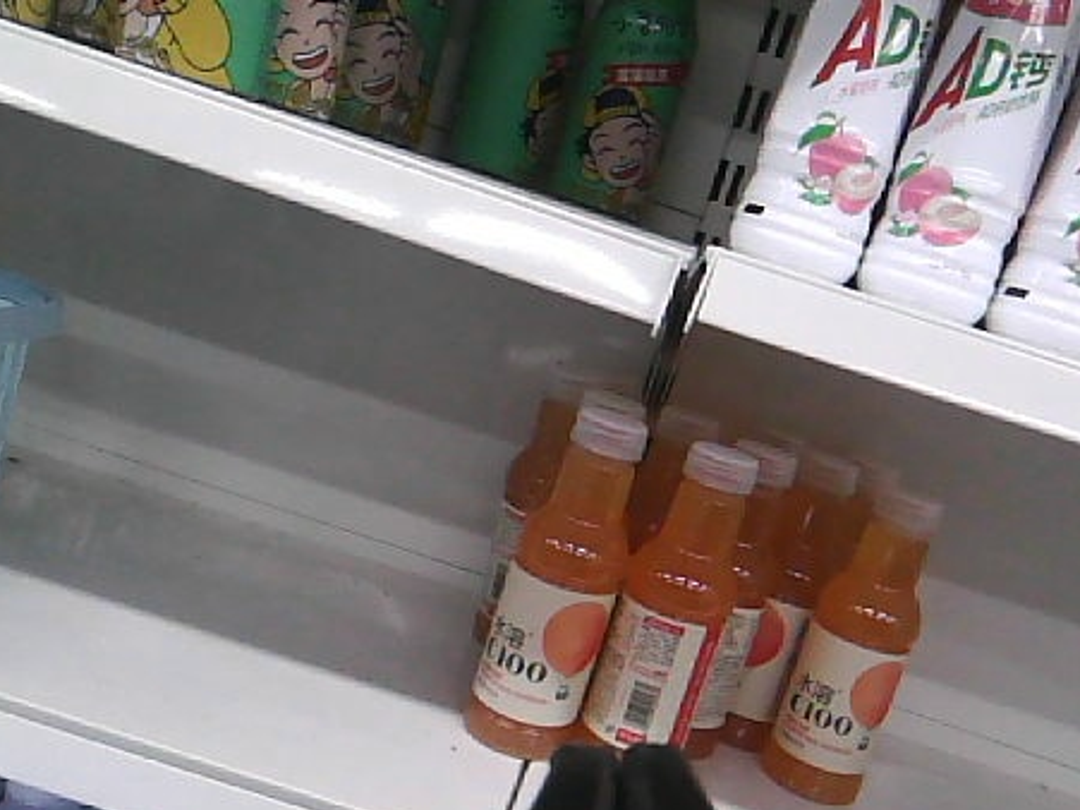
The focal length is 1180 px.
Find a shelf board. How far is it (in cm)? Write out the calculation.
Location: (492, 226)
Endpoints: (254, 188), (280, 111)
Size in the image = √((280 - 254)² + (188 - 111)²) = 81 px
Physical size ≈ 3.2 cm
Depth = focal length × physical size / size in the image = 1180 × 3.2 / 81 = 46.6 cm
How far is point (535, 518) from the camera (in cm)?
64.8
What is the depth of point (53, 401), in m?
0.87
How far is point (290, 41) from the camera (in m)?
0.56
